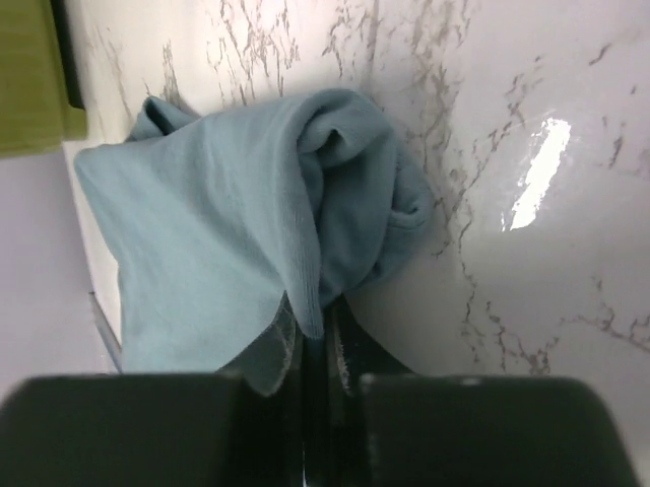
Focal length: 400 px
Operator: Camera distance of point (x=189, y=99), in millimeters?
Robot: 209 mm
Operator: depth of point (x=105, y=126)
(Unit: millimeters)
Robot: 360 mm
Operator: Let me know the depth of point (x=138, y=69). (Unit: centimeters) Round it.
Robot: 26 cm
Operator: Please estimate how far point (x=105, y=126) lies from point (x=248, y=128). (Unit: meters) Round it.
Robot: 0.29 m
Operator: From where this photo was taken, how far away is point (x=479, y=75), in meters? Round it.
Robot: 0.09 m
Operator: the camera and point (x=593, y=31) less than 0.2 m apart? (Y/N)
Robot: Y
